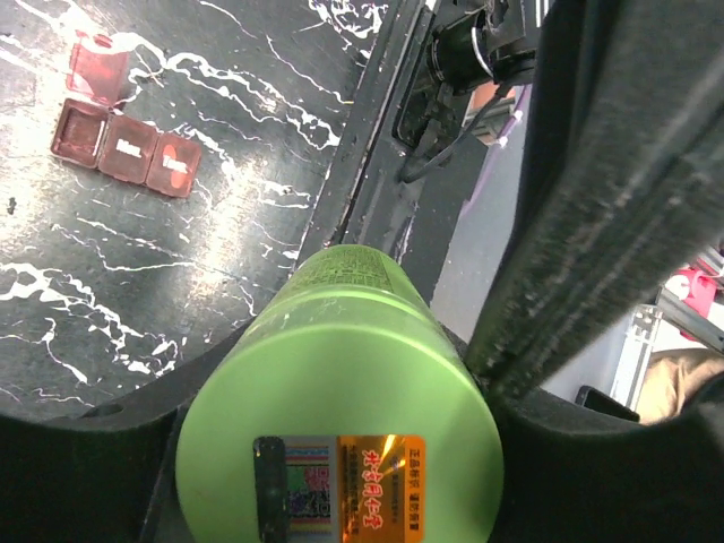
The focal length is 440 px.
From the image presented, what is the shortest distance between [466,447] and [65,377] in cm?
31.9

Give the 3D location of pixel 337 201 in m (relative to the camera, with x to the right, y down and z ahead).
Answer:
(-0.014, -0.065, 0.395)

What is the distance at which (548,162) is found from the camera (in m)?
0.08

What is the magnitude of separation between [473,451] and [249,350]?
0.115ft

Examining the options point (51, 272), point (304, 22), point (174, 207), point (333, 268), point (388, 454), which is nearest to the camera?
point (388, 454)

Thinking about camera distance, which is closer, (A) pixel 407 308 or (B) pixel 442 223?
(A) pixel 407 308

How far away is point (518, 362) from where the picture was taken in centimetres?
7.0

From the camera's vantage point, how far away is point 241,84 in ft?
1.11

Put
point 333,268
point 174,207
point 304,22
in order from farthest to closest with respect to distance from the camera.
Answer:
point 304,22 → point 174,207 → point 333,268

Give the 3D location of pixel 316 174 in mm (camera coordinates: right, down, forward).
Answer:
(-32, -85, 377)

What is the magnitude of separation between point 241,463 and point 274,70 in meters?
0.35

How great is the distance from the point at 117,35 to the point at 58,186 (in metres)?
0.11

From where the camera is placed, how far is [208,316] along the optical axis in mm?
343

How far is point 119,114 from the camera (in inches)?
11.09

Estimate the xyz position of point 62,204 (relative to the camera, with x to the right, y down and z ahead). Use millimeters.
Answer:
(-191, -47, 288)

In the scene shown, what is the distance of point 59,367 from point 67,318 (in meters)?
0.03

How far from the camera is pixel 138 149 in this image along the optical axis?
0.942 ft

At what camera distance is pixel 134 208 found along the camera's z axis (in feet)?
1.01

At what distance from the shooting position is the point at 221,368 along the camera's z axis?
62mm

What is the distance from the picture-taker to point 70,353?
0.30 m

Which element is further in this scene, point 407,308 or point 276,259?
point 276,259

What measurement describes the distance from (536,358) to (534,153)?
0.134 feet

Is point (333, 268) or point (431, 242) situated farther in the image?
point (431, 242)
